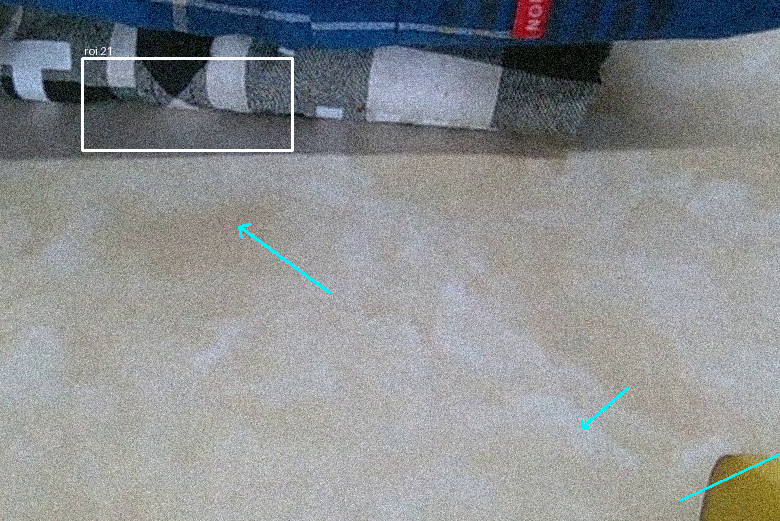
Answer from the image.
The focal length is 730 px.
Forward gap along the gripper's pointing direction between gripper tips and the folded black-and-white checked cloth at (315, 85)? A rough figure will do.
around 152 millimeters

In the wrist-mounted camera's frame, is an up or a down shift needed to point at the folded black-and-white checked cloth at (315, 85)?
up

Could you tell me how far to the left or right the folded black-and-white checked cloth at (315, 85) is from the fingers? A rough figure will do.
left by 9 millimeters

